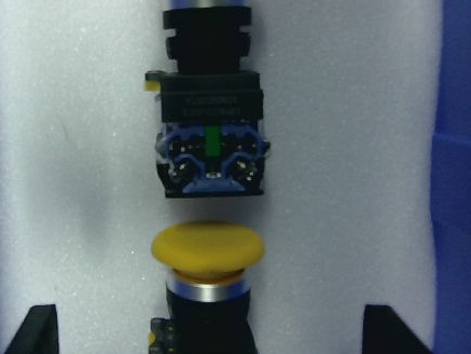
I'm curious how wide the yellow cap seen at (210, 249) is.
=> Approx. 3.7 centimetres.
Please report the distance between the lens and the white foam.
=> Approx. 18.6 centimetres.
